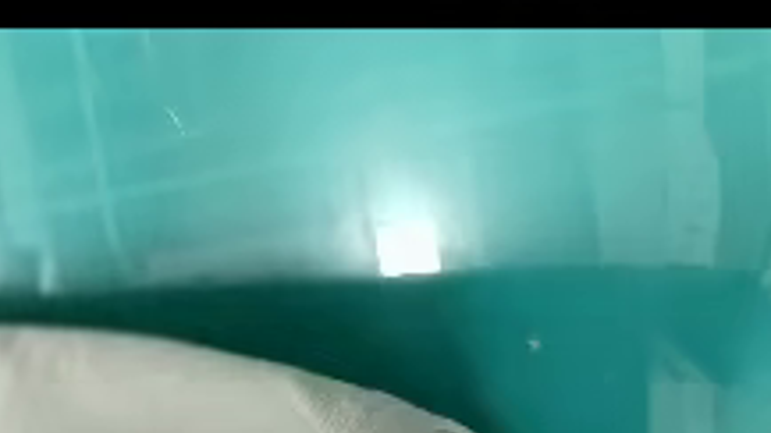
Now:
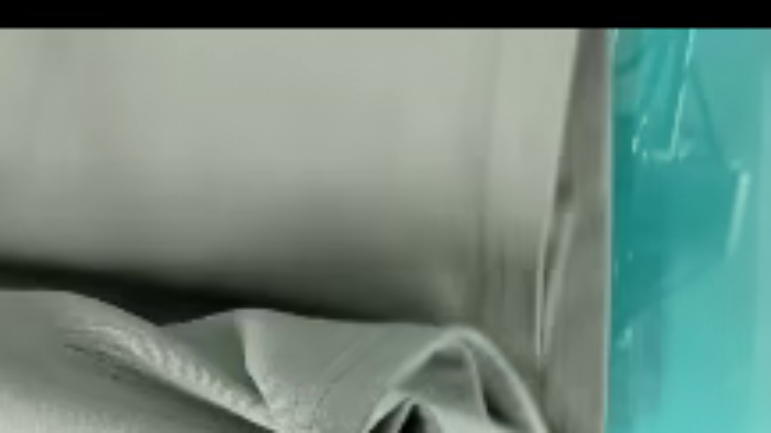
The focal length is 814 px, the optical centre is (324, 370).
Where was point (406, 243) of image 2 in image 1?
out of view
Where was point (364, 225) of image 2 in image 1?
out of view
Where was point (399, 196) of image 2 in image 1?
out of view
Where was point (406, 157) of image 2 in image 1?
out of view
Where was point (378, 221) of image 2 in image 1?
out of view
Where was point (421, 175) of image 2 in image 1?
out of view
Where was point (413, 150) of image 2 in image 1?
out of view
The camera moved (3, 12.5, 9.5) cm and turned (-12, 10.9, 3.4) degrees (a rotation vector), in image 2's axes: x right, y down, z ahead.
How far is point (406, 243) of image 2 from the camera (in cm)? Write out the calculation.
In image 1: out of view, so can't triangulate
Depth: about 22.1 cm
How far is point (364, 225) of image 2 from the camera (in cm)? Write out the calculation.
In image 1: out of view, so can't triangulate
Depth: about 22.1 cm
